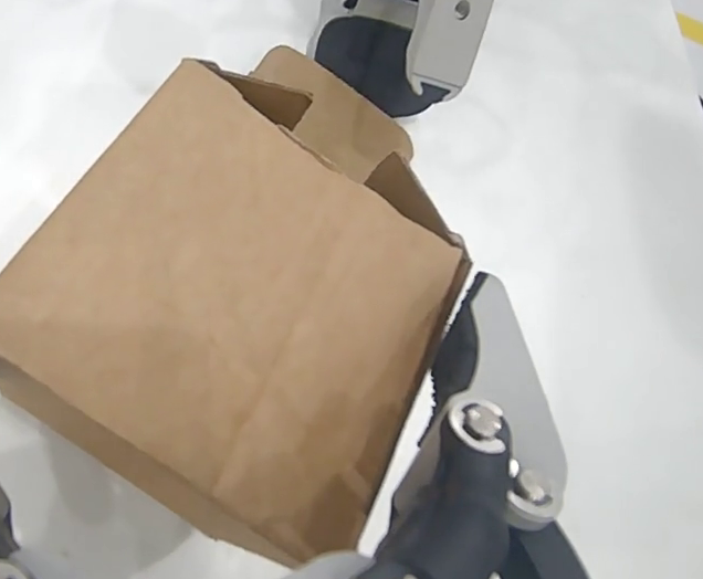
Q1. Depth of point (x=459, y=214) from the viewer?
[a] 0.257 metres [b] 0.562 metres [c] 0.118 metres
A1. a

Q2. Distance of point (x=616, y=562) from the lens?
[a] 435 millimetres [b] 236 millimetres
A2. b

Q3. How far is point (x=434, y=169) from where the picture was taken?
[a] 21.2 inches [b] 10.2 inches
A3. b

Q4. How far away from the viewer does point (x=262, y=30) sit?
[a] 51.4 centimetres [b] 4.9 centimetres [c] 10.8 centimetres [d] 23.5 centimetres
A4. d

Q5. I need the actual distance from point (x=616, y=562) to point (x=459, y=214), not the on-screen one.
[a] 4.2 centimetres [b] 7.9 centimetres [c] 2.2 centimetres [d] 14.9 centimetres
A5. d

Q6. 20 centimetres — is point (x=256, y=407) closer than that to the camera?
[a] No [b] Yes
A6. b

